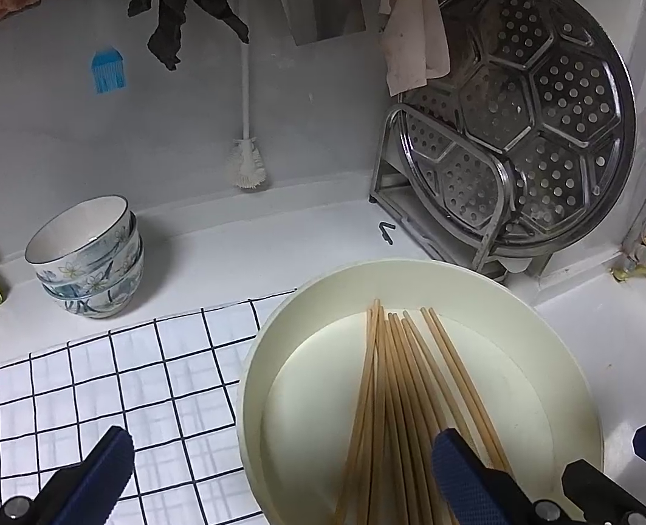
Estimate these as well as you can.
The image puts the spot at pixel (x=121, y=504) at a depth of 8 inches.
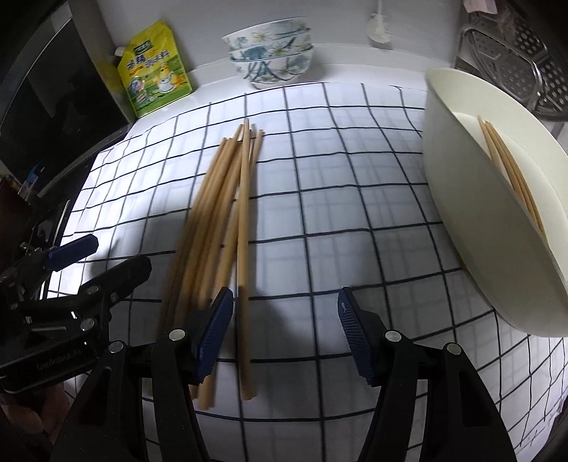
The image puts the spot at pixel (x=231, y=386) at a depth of 4 inches.
